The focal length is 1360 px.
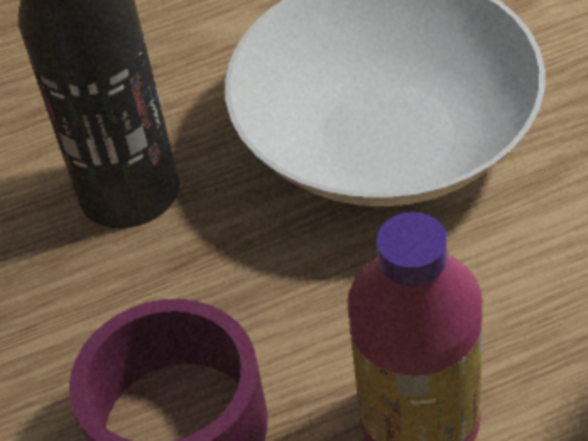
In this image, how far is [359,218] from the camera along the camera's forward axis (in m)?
0.78

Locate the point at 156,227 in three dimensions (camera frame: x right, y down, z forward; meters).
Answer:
(-0.079, 0.004, 0.789)

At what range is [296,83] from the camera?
830 mm

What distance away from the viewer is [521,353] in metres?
0.71

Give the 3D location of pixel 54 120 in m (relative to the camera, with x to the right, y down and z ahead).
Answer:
(-0.127, -0.053, 0.737)

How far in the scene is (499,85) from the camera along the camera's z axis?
0.81 metres

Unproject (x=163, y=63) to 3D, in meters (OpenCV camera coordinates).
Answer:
(-0.083, -0.100, 0.876)

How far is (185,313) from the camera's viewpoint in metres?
0.69

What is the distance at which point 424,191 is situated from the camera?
719mm

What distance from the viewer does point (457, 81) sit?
0.83 meters

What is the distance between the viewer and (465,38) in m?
0.83

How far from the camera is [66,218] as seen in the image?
80.0 centimetres
